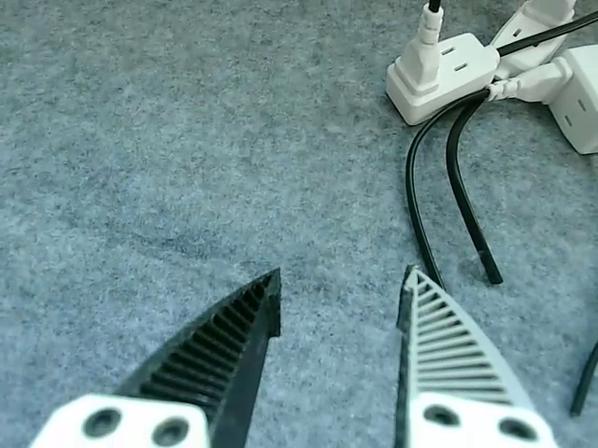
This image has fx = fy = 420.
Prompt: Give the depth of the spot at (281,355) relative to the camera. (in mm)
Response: 173 mm.

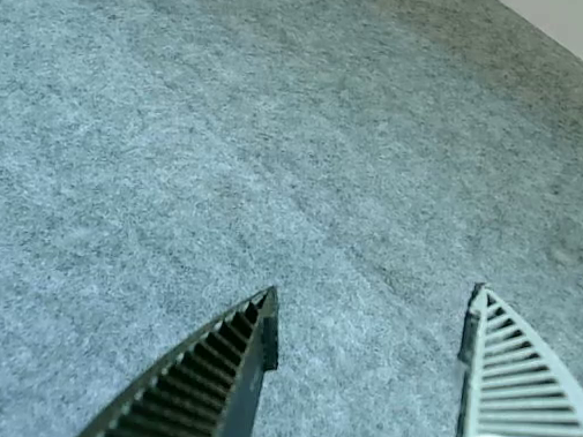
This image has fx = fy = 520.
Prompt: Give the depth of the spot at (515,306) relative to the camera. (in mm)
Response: 239 mm.

